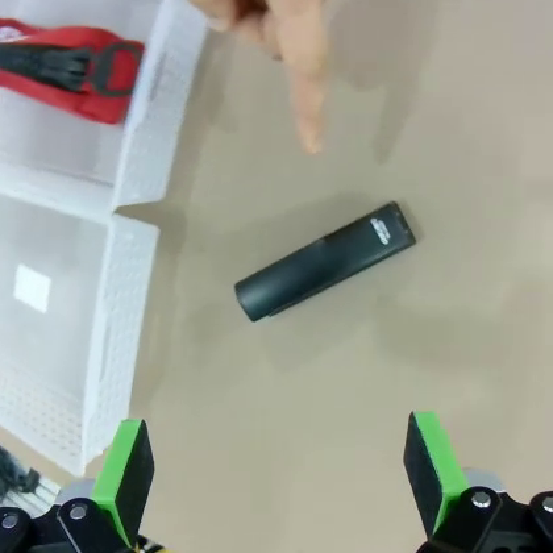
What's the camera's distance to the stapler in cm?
It's roughly 28.7 centimeters from the lens.
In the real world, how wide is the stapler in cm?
I'd put it at 2.9 centimeters.
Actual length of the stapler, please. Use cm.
It's about 11.6 centimeters long.
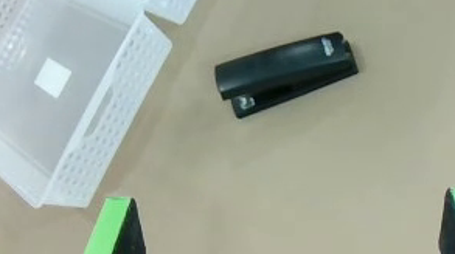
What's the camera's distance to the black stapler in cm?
It's roughly 46.3 centimeters from the lens.
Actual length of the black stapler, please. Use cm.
It's about 11.5 centimeters long.
